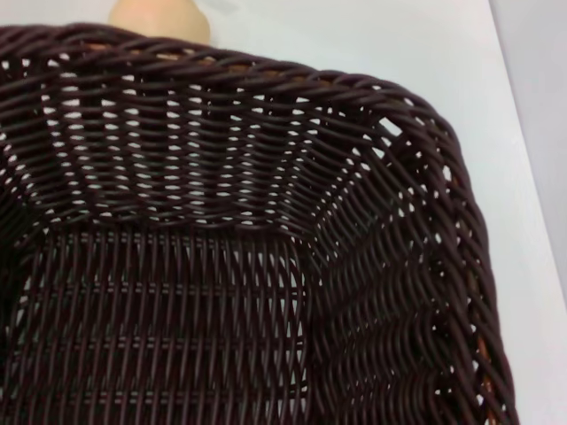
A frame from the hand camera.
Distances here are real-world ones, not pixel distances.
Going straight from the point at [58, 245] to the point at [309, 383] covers 15.6 centimetres.
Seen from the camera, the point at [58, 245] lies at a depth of 29.6 centimetres.
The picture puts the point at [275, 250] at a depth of 32.4 centimetres.
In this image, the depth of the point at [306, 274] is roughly 31.8 centimetres.
